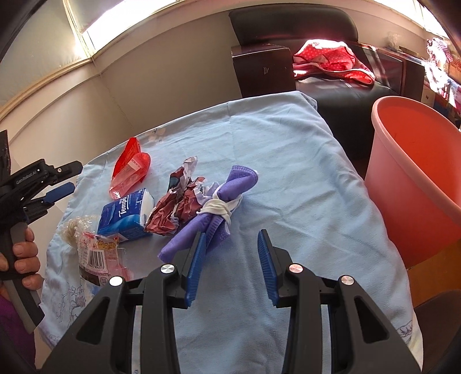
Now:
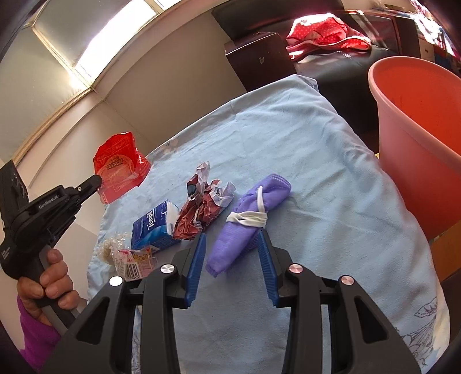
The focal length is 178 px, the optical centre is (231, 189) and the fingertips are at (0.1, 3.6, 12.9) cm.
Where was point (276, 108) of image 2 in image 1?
[274, 118]
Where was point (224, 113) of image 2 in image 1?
[219, 112]
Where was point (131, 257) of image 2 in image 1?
[96, 243]
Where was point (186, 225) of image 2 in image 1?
[162, 218]
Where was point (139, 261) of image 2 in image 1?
[104, 249]
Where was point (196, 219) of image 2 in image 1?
[174, 214]
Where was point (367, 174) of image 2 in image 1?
[358, 199]
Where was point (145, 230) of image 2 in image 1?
[116, 216]
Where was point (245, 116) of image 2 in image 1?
[240, 120]
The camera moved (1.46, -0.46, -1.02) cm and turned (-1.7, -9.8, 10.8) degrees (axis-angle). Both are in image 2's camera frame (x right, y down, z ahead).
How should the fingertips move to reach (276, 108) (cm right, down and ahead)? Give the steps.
Same point in image 1: (274, 118)
Lens distortion: too large to triangulate
Estimated depth ≈ 23.7 cm
Right of the camera ≈ 6.7 cm
Down from the camera ≈ -12.1 cm
From the fingertips = (right, down, depth) - fingertips = (6.7, -12.1, 23.7) - (0.1, 3.6, 12.9) = (6.6, -15.7, 10.8) cm
Between the fingers? no
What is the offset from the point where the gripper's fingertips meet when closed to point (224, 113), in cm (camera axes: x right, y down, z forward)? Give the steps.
Same point in image 1: (219, 112)
Lens distortion: too large to triangulate
Estimated depth ≈ 29.8 cm
Right of the camera ≈ -1.2 cm
Down from the camera ≈ -13.7 cm
From the fingertips = (right, down, depth) - fingertips = (-1.2, -13.7, 29.8) - (0.1, 3.6, 12.9) = (-1.3, -17.3, 16.9) cm
Between the fingers? no
